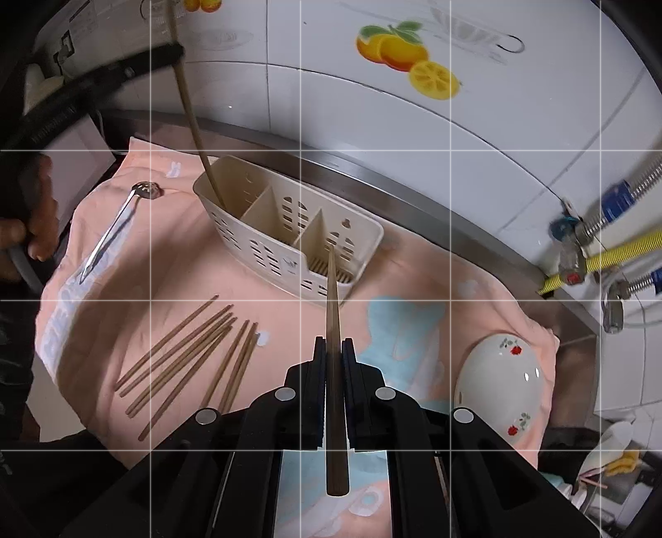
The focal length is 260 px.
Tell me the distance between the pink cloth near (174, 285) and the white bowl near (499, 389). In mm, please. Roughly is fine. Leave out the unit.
524

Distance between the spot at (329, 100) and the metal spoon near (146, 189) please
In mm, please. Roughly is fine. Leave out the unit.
350

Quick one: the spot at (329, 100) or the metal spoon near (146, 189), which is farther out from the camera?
metal spoon near (146, 189)

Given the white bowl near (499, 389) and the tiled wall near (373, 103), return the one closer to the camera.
tiled wall

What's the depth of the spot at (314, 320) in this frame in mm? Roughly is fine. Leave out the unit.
337

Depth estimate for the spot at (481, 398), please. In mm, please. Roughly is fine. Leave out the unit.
306

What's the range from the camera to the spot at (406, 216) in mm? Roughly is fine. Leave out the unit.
299

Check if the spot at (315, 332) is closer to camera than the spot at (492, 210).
nope

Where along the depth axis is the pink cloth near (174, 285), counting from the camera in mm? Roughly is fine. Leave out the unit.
327

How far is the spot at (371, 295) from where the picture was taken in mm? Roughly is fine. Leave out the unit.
357

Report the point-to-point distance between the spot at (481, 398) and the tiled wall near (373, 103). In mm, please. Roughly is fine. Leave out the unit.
412

